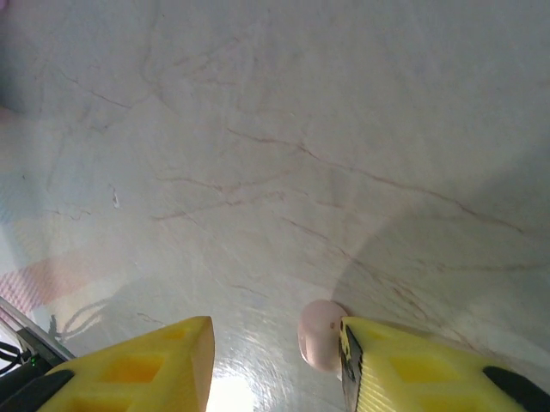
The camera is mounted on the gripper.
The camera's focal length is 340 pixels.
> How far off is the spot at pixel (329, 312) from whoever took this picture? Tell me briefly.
0.104 m or so.
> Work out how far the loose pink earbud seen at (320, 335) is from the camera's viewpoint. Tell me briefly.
Around 0.103 m.
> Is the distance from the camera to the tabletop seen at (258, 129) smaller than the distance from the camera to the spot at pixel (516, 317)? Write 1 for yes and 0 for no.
0
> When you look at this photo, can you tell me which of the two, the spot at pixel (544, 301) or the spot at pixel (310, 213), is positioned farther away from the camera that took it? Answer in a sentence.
My answer is the spot at pixel (310, 213).
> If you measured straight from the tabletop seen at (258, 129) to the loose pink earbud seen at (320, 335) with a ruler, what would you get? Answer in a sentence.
They're about 0.066 m apart.
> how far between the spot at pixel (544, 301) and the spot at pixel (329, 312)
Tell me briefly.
Roughly 0.053 m.
